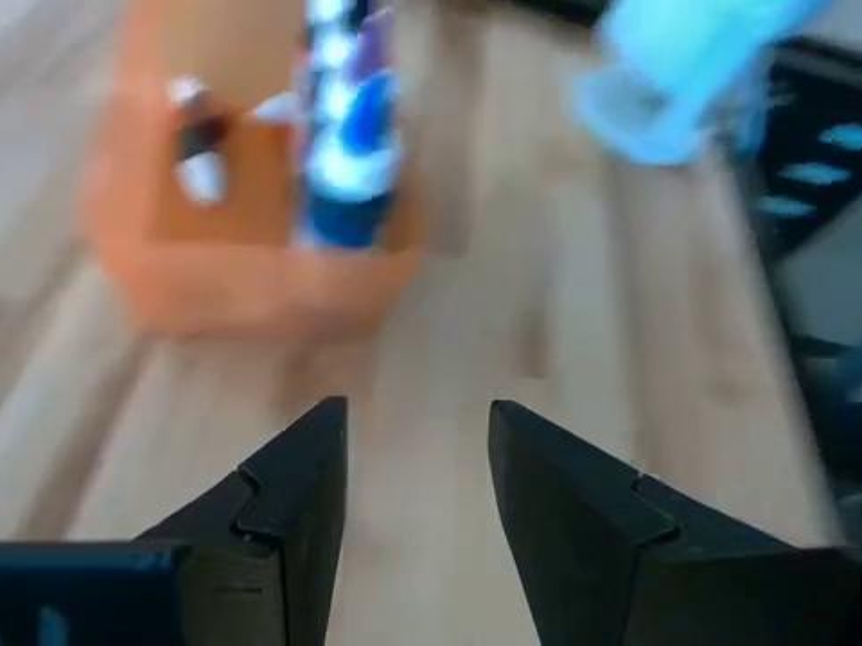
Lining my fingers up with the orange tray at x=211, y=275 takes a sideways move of 71 millimeters left.
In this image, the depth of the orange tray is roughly 212 millimeters.
